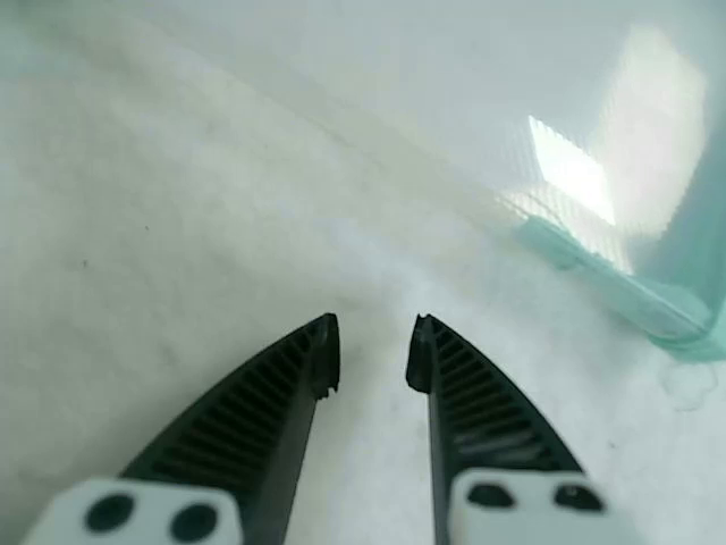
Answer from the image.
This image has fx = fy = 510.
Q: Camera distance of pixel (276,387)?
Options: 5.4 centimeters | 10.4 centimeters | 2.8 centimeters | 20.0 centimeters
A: 10.4 centimeters
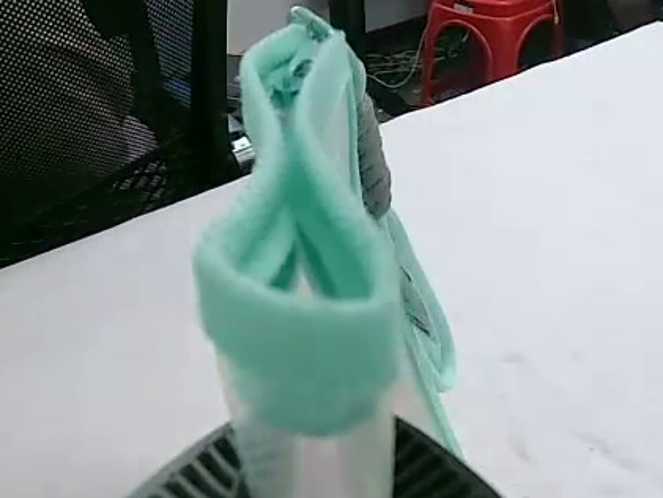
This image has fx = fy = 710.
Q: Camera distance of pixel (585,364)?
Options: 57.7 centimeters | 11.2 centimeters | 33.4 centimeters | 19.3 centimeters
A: 33.4 centimeters
